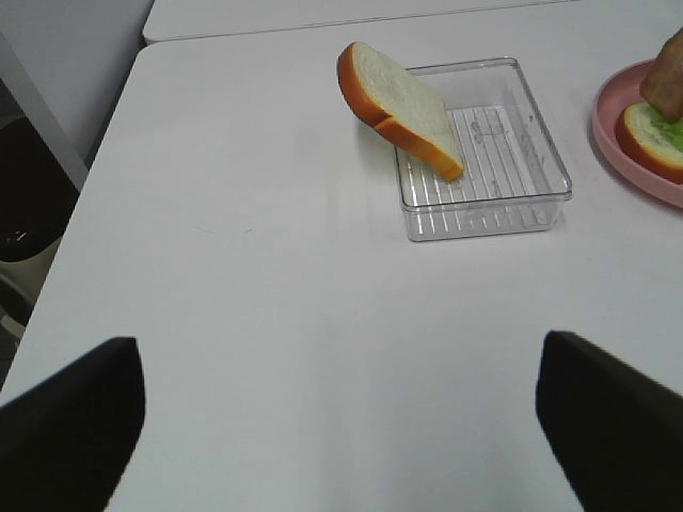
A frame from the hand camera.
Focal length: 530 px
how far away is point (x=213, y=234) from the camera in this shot 472mm
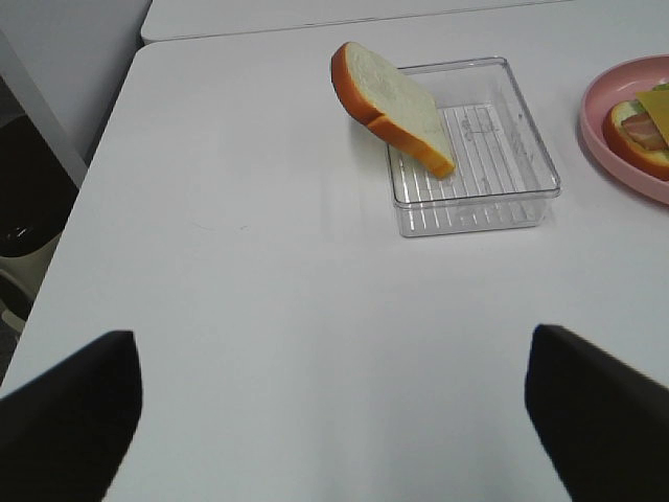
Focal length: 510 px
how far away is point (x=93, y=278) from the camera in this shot 448mm
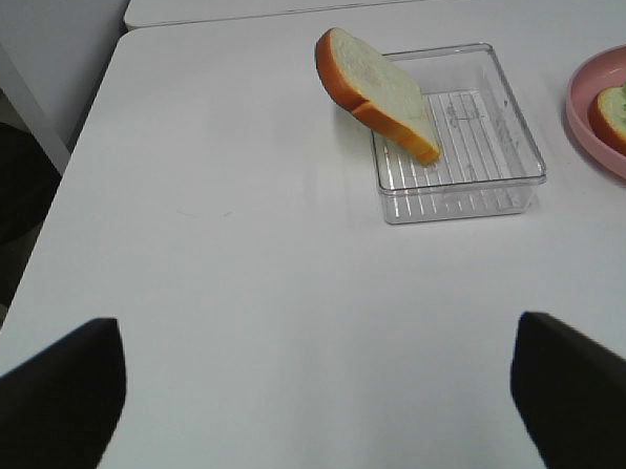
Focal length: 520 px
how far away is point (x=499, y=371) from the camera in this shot 359mm
